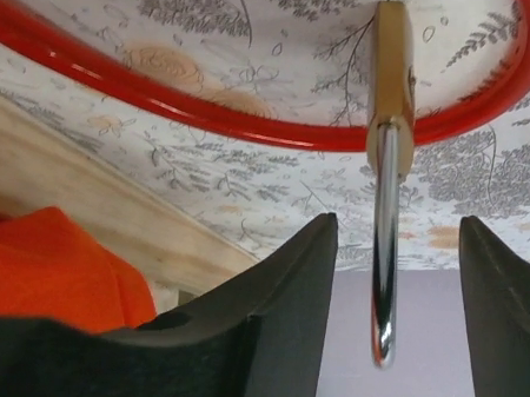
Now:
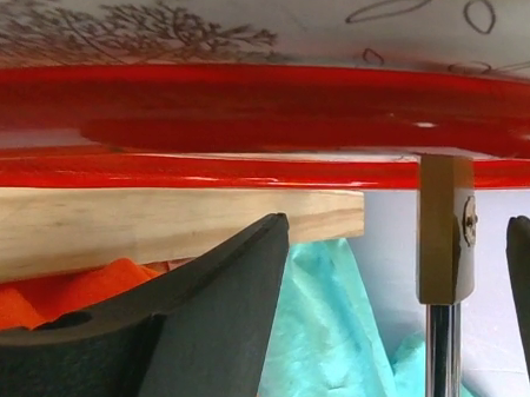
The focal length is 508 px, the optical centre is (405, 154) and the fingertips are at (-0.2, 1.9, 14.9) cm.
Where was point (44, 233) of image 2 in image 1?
out of view
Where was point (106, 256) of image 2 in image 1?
[25, 210]
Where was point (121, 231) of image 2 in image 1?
[47, 195]
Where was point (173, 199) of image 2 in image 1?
[101, 188]
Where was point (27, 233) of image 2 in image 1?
out of view
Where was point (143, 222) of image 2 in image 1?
[69, 195]
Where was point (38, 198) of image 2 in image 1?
out of view
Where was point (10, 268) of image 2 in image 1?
out of view
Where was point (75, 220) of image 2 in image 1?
[7, 162]
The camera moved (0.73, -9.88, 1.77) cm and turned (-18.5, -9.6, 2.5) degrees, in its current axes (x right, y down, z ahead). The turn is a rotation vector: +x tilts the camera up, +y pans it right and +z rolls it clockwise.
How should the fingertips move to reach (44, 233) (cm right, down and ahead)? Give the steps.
In image 1: out of view, so can't triangulate
Depth by eye ≈ 21.8 cm
Right of the camera ≈ -15.7 cm
Down from the camera ≈ 3.4 cm
From the fingertips = (right, down, depth) − fingertips = (-15.7, 3.4, 21.8) − (-0.2, 1.9, 14.9) = (-15.5, 1.5, 6.9) cm
Between the fingers? no
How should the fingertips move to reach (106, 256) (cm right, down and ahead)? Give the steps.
In image 1: (25, 210)
Lens distortion: small
Corrected for the turn = (25, 210) rotated by (18.5, 9.6, -2.5) degrees = (140, 60)
Shift in y = 60 − 256 = -196 px
Pixels from centre = 60 − 154 = -94 px
Depth = (focal length × move down − pixels from centre × move ahead) ÷ shift = (508 × (-9.88) − (-94) × 1.77) ÷ (-196) = (-5019.04 − (-166.38)) ÷ (-196) = -4852.66 ÷ (-196) = 24.8 cm
Right of the camera ≈ -14.8 cm
Down from the camera ≈ 5.0 cm
From the fingertips = (right, down, depth) − fingertips = (-14.8, 5.0, 24.8) − (-0.2, 1.9, 14.9) = (-14.6, 3.1, 9.9) cm
Between the fingers? no
